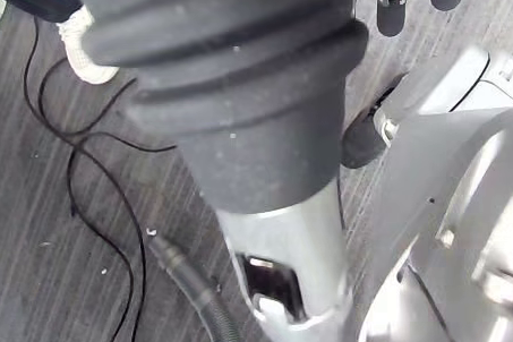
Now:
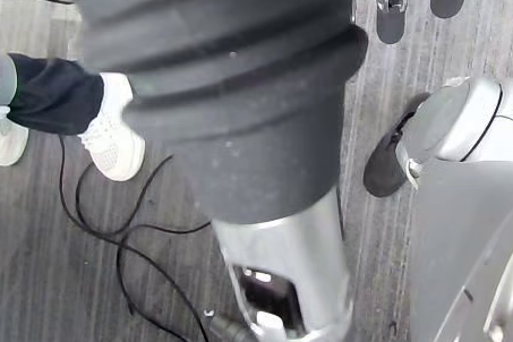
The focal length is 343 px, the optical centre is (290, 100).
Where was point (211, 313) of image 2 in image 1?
[153, 232]
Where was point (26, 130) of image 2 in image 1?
[3, 4]
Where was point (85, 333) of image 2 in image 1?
[21, 224]
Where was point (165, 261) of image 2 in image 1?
[119, 172]
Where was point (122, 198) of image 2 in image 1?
[89, 102]
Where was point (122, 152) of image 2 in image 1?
hidden
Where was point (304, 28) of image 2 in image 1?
on the gripper
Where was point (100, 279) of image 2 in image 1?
[48, 175]
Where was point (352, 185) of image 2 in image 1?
hidden
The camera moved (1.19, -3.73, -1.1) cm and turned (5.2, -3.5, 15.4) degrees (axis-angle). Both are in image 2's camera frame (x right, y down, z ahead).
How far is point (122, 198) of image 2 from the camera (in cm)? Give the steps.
In image 1: (89, 102)
Lens distortion: small
With the camera's turn undone = (89, 102) rotated by (-5.2, 3.5, -15.4) degrees = (125, 182)
Shift in y = 182 − 198 = -16 px
Pixels from centre = 182 − 100 = 82 px
Depth = (focal length × move down − pixels from centre × move ahead) / shift = (343 × (-3.73) − 82 × (-1.1)) / (-16) = (-1279.39 − (-90.2)) / (-16) = -1189.19 / (-16) = 74.3 cm
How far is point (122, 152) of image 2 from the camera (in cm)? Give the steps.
In image 1: hidden, so can't triangulate
Depth by eye ≈ 69.3 cm
